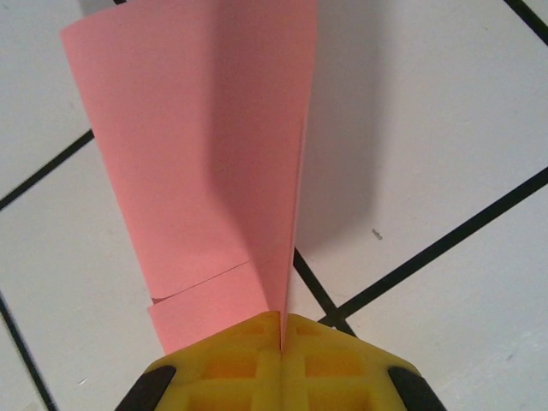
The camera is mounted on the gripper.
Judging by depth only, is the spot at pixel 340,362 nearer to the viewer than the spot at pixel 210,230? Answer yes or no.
Yes.
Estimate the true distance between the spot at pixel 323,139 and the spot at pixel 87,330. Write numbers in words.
Ten centimetres.
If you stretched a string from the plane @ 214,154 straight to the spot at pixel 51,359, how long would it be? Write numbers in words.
Nine centimetres.
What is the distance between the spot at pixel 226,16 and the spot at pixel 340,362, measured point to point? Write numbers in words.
Eleven centimetres.
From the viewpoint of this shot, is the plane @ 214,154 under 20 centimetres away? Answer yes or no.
Yes.
